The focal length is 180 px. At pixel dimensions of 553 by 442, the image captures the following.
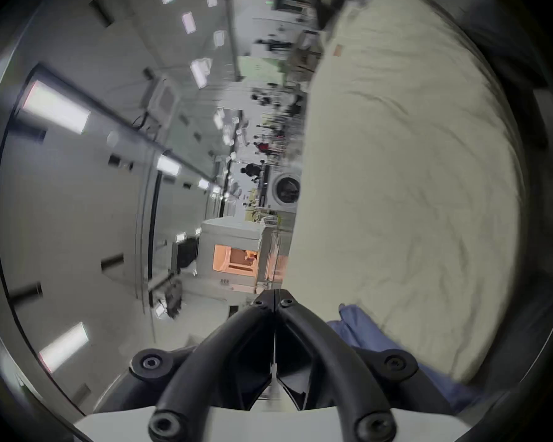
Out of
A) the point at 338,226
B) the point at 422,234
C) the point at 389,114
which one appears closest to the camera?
the point at 422,234

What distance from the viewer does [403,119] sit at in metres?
0.290

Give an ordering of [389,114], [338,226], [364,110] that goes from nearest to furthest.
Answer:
[389,114]
[364,110]
[338,226]

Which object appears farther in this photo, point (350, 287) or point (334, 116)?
point (334, 116)

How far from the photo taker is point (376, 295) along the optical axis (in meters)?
0.353

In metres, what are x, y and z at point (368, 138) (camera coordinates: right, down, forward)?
(0.284, -0.248, 0.451)

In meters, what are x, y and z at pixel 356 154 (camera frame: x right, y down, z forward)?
(0.274, -0.225, 0.536)

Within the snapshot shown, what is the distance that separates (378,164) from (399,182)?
10.4 centimetres

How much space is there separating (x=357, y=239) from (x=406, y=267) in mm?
221

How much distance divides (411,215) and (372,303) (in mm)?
225

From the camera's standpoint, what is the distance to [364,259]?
0.439 meters

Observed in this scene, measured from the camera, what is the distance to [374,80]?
36.9 centimetres

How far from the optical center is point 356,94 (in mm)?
501

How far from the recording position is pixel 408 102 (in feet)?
0.850

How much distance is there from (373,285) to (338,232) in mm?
290

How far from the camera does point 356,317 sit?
0.377 meters

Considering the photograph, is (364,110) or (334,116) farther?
(334,116)

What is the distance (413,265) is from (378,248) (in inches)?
4.86

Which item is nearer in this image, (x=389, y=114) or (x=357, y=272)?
(x=389, y=114)

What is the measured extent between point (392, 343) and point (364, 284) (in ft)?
0.605

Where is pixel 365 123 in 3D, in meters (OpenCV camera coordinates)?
(0.291, -0.314, 0.465)

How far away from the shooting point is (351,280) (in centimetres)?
48.3

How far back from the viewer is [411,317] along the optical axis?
22.8 cm
